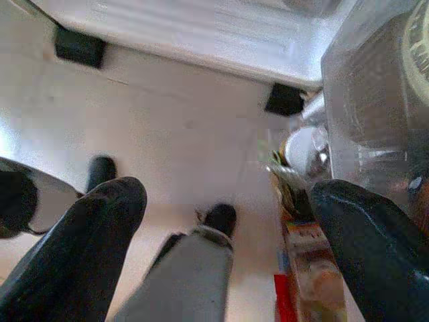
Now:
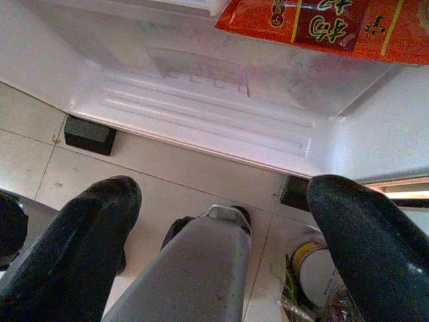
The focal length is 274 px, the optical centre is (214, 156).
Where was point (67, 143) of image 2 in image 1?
[58, 56]
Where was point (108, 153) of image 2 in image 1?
[98, 66]
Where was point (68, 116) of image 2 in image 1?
[58, 27]
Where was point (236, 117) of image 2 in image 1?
[224, 20]
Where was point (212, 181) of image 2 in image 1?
[201, 94]
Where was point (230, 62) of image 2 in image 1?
out of view
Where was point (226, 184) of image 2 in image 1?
[214, 97]
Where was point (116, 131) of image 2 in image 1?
[106, 45]
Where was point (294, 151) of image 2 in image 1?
[278, 53]
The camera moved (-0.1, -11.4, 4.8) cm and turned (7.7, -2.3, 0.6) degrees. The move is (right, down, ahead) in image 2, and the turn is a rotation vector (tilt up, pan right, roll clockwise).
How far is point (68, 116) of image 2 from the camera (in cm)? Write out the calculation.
Match in image 1: (58, 27)
Lens distortion: small
Without the rotation = (58, 27) rotated by (-7.7, 2.3, -0.6) degrees = (79, 73)
Disparity in y = 73 − 116 = -43 px
Pixels from centre = 73 − 156 = -83 px
Depth = (focal length × move down − pixels from centre × move ahead) / disparity = (274 × (-11.4) − (-83) × 4.8) / (-43) = (-3123.6 − (-398.4)) / (-43) = -2725.2 / (-43) = 63.4 cm
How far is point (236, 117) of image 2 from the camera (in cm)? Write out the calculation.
Match in image 1: (224, 20)
Lens distortion: small
Without the rotation = (224, 20) rotated by (-7.7, 2.3, -0.6) degrees = (233, 63)
Disparity in y = 63 − 117 = -54 px
Pixels from centre = 63 − 156 = -93 px
Depth = (focal length × move down − pixels from centre × move ahead) / disparity = (274 × (-11.4) − (-93) × 4.8) / (-54) = (-3123.6 − (-446.4)) / (-54) = -2677.2 / (-54) = 49.6 cm
